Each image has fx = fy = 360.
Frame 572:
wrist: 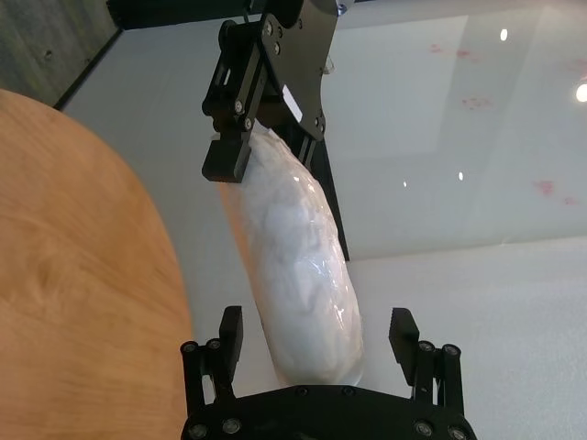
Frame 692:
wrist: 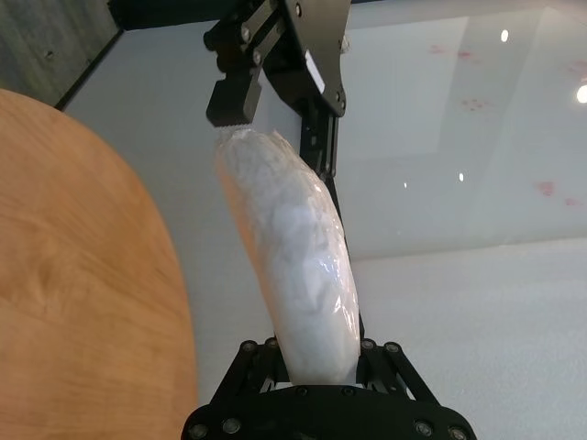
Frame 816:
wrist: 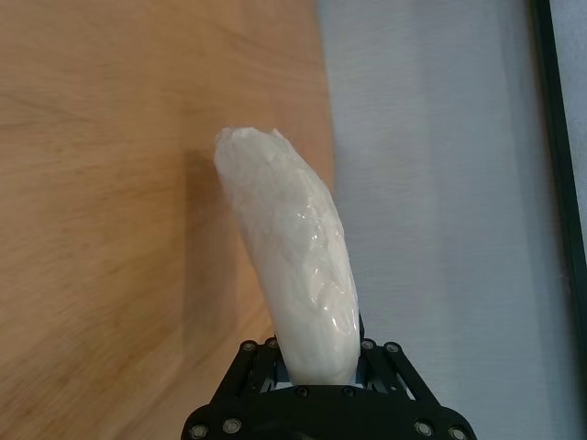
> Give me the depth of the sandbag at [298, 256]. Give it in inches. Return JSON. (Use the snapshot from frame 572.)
{"estimate_in": 5.7}
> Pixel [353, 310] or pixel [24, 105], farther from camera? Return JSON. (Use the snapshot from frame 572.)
{"estimate": "pixel [24, 105]"}
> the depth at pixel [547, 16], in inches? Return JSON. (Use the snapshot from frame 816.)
{"estimate_in": 14.7}
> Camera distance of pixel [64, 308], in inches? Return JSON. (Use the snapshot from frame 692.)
{"estimate_in": 11.9}
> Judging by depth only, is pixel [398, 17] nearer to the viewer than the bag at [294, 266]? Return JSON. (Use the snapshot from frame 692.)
{"estimate": false}
